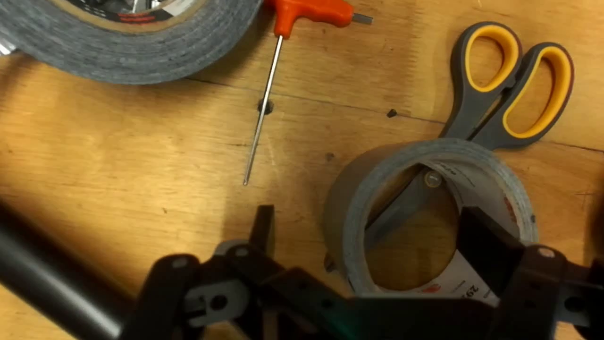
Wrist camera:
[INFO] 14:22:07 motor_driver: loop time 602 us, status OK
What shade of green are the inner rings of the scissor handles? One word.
Yellow-orange
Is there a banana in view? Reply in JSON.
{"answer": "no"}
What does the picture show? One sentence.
A black robot gripper is over a wooden surface with two rolls of tape, a pair of scissors, a T-handled tool and a black cylindrical bar.
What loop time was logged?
602 us
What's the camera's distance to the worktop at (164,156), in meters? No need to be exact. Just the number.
0.20
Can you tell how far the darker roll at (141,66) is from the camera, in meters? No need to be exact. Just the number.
0.16
